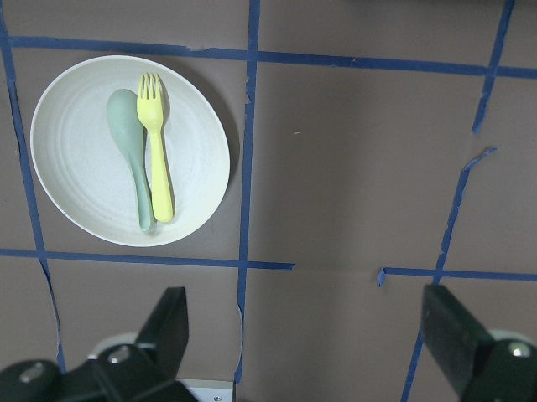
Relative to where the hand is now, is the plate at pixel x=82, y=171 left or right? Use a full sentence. Compared with the jaws, the plate at pixel x=82, y=171 is off to the left.
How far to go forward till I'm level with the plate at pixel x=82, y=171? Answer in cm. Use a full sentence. The plate at pixel x=82, y=171 lies ahead of the gripper tips, along the gripper axis, by 26.4 centimetres.
